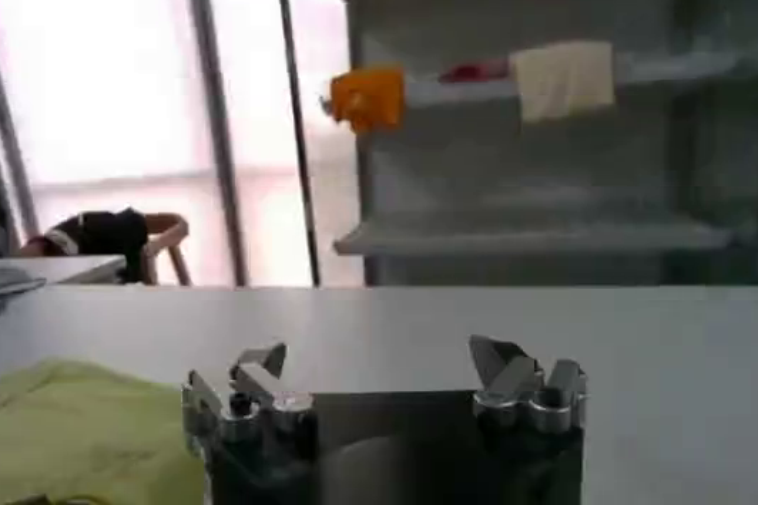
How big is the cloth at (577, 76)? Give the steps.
Real size ≈ 18.8 cm
Opposite edges: (519, 88), (611, 70)
Apparent size = √((611 − 519)² + (88 − 70)²) = 94 px
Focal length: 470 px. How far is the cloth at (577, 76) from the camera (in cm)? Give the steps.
Depth = focal length × real size ÷ apparent size = 470 × 18.8 ÷ 94 = 94.0 cm
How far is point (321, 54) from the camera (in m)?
1.714
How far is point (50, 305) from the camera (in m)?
0.741
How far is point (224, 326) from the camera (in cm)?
58.1
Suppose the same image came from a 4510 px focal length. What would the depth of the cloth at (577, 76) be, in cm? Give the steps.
Depth = focal length × real size ÷ apparent size = 4510 × 18.8 ÷ 94 = 902.0 cm
